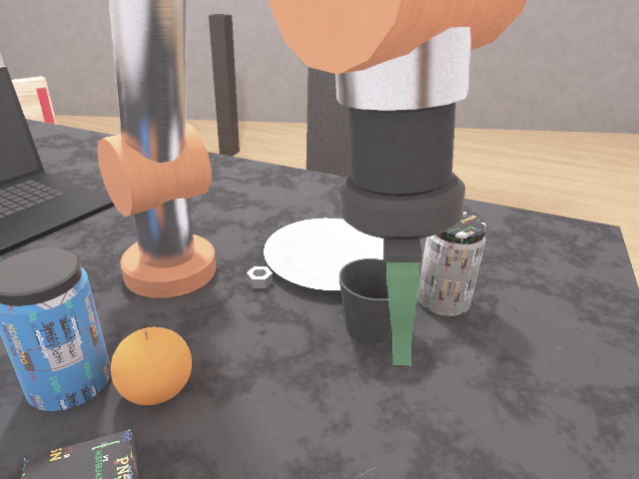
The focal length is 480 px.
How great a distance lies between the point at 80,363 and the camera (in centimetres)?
48.9

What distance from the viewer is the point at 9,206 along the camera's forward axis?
873 mm

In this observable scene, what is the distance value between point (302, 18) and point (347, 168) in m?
1.595

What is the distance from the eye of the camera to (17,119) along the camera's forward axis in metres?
0.952

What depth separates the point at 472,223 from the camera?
620mm

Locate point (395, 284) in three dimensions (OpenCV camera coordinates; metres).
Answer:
(0.044, 0.026, 0.277)

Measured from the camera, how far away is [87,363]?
0.497 metres

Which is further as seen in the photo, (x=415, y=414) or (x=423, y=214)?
(x=415, y=414)

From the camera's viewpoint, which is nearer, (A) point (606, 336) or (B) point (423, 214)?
(B) point (423, 214)

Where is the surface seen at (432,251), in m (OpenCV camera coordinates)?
(0.146, 0.016, 0.624)

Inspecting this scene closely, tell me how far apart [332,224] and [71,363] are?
0.481 meters

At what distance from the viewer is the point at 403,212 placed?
0.930 ft

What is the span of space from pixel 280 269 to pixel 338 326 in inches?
5.41

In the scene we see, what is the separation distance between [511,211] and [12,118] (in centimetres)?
99.3

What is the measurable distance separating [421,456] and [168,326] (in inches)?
13.69

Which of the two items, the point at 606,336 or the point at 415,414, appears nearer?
the point at 415,414

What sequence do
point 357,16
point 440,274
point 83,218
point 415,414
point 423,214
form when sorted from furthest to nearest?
point 83,218, point 440,274, point 415,414, point 423,214, point 357,16

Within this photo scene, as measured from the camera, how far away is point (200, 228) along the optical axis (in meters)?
0.852

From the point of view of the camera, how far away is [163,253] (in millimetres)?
668

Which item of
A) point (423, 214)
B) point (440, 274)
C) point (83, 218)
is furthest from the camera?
point (83, 218)

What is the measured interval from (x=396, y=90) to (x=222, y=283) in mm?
512

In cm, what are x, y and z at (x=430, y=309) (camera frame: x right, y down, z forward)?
(15.2, 9.6, 66.0)

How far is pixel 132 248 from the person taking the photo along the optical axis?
0.720m
